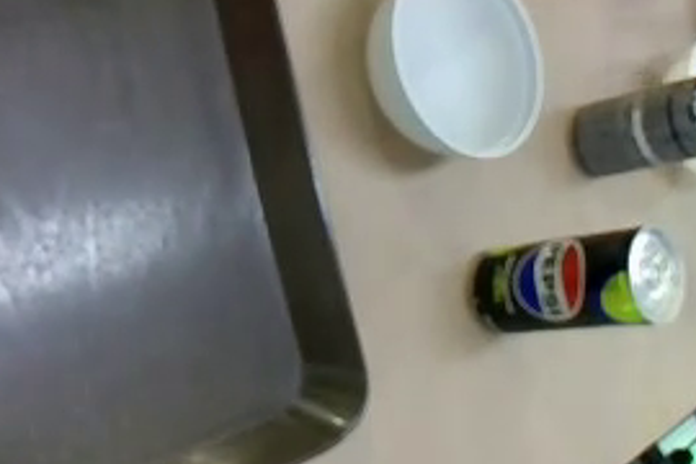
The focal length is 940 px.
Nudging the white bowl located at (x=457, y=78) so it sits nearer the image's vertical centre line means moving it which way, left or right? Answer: Left.
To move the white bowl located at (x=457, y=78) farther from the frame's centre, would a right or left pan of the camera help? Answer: Left.
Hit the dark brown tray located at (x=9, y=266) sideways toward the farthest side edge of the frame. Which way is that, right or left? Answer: Right.
